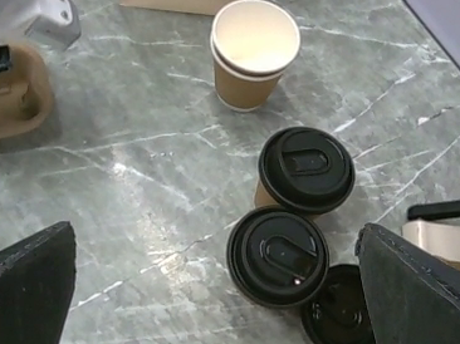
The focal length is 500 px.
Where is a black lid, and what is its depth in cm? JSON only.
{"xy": [277, 247], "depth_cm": 41.7}
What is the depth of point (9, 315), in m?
0.11
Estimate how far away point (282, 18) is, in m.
0.50
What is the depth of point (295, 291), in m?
0.40
